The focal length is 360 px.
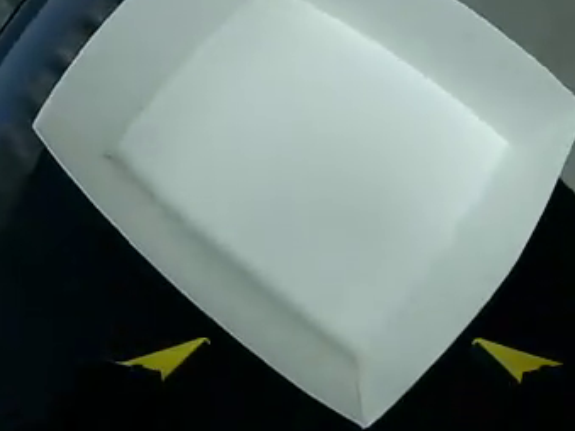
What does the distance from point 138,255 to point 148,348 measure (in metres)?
0.111

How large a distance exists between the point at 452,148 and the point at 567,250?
0.635 feet

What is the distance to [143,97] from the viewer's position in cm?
38.0

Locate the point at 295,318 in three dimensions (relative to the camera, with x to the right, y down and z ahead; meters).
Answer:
(0.007, 0.102, 0.349)

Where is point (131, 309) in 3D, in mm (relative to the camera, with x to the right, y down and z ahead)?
(-189, 110, 390)

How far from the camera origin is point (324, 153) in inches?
14.50

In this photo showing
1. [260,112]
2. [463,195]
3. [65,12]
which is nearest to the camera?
[463,195]

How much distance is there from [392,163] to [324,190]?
0.077 m

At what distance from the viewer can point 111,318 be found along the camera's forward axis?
0.393 m

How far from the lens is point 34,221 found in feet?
1.366

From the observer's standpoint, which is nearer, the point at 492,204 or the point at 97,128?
the point at 492,204

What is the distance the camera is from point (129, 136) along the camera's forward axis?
1.308 ft

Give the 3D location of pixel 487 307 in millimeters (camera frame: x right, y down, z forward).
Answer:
(215, 103, 338)

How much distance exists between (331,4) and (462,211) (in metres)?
0.272

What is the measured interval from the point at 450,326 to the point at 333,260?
6.22 inches

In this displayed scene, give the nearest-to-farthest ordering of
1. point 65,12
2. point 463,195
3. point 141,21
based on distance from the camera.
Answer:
1. point 141,21
2. point 463,195
3. point 65,12

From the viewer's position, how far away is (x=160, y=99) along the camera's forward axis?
15.61 inches

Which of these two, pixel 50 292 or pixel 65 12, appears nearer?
pixel 50 292

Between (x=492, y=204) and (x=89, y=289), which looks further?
(x=89, y=289)

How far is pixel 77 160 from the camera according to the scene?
29.6cm

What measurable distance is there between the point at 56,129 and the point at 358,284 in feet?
1.120

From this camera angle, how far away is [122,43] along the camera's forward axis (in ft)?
0.950

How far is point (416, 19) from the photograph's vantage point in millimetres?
279
